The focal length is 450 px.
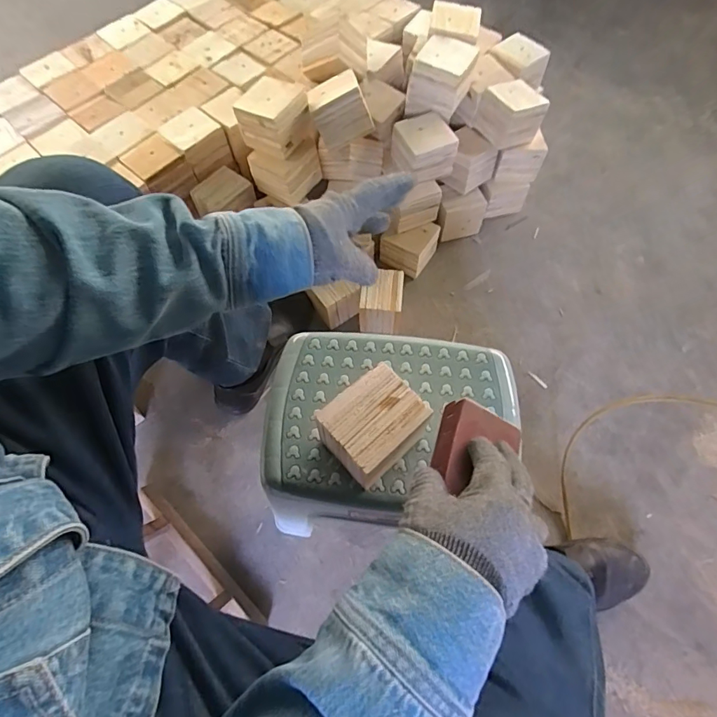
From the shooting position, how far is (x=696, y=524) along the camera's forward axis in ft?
2.507

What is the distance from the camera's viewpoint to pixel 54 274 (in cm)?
30.0

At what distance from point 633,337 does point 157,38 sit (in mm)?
1256

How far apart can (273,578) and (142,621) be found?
1.495ft

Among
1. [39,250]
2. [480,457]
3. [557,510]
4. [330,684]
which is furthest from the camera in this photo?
[557,510]

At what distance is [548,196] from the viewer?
112.0 centimetres

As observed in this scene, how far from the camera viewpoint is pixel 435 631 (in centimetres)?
25.8

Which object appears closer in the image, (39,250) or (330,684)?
(330,684)

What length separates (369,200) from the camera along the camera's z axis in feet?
1.384

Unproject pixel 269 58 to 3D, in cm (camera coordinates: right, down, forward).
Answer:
(-21.0, -70.7, 105.0)

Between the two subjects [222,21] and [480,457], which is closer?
[480,457]

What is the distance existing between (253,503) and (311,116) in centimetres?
70.7

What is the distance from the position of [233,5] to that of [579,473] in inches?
54.75

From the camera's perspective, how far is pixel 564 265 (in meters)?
1.014

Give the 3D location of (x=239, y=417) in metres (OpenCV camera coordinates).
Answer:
(-0.225, 0.111, 0.841)

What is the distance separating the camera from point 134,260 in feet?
1.079

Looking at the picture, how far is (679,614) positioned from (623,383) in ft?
1.292

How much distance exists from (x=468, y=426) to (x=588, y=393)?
1.894 feet

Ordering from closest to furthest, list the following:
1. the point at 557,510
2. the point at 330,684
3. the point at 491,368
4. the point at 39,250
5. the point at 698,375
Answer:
the point at 330,684, the point at 39,250, the point at 491,368, the point at 557,510, the point at 698,375

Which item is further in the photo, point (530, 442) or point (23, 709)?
point (530, 442)

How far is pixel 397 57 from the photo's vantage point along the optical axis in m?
0.983

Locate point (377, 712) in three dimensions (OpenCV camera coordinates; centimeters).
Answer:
(1.0, 19.0, 24.0)

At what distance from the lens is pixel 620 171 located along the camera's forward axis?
3.830 feet
